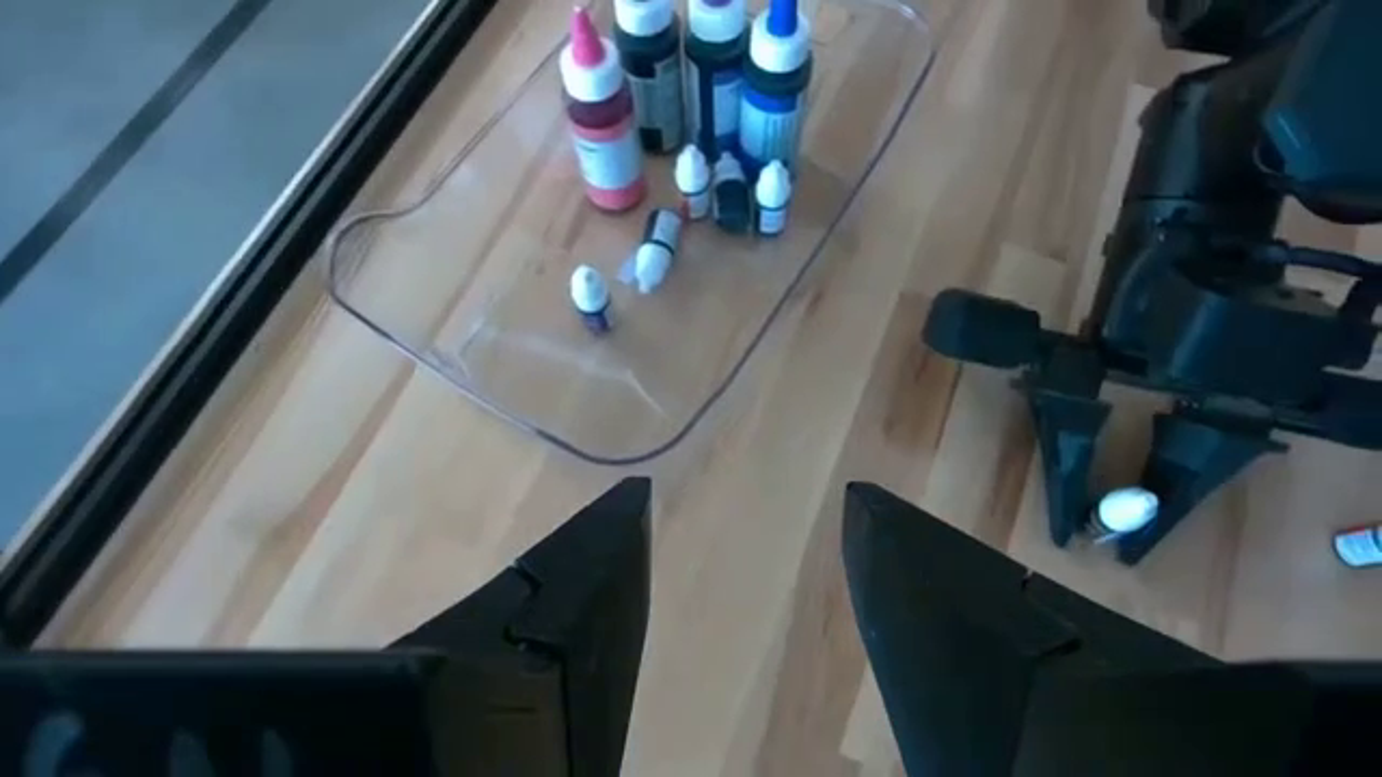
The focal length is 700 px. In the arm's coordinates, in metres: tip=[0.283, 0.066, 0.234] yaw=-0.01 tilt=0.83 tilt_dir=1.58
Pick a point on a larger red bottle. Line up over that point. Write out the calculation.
Larger red bottle: at (592, 74)
Going straight down, the gripper lands at: (734, 675)
Offset right in the picture ≈ -0.059 m
Offset up in the picture ≈ 0.242 m
Picture right, in the arm's axes = (cos(yaw), sin(yaw)) = (cos(-0.01), sin(-0.01)) = (1.000, -0.010)
Picture up, in the arm's axes = (-sin(yaw), cos(yaw)) = (0.010, 1.000)
Move = offset right × picture right + offset up × picture up = -0.059 × (1.000, -0.010) + 0.242 × (0.010, 1.000) = (-0.057, 0.243) m
Target = tip + move = (0.283, 0.066) + (-0.057, 0.243) = (0.226, 0.309) m
Distance to move = √((-0.057)² + 0.243²) = 0.250 m
Already lined up (within 0.02 m)? 0.250 ≥ 0.02, so no
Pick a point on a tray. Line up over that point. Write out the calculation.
Tray: at (612, 396)
Going straight down, the gripper lands at: (734, 675)
Offset right in the picture ≈ -0.059 m
Offset up in the picture ≈ 0.135 m
Picture right, in the arm's axes = (cos(yaw), sin(yaw)) = (cos(-0.01), sin(-0.01)) = (1.000, -0.010)
Picture up, in the arm's axes = (-sin(yaw), cos(yaw)) = (0.010, 1.000)
Move = offset right × picture right + offset up × picture up = -0.059 × (1.000, -0.010) + 0.135 × (0.010, 1.000) = (-0.058, 0.136) m
Target = tip + move = (0.283, 0.066) + (-0.058, 0.136) = (0.225, 0.202) m
Distance to move = √((-0.058)² + 0.136²) = 0.148 m
Already lined up (within 0.02 m)? 0.148 ≥ 0.02, so no
